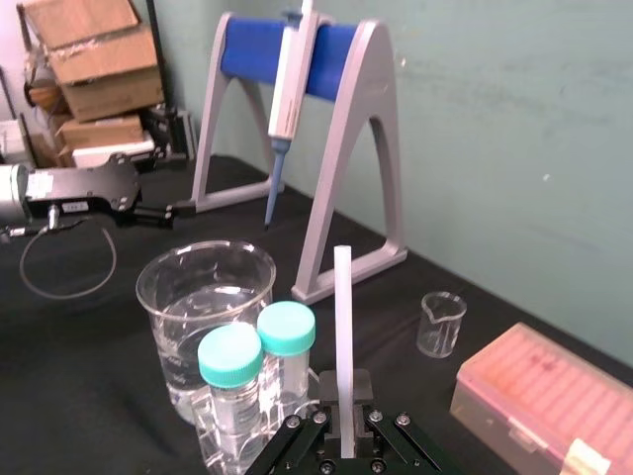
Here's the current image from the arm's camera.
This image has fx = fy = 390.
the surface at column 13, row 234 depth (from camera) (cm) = 39.9
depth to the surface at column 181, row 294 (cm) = 30.3
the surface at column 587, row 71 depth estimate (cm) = 52.9
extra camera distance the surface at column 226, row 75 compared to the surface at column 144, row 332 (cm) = 15.5
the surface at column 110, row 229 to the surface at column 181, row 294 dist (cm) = 33.7
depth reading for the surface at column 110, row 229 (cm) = 56.8
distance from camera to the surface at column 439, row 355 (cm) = 36.8
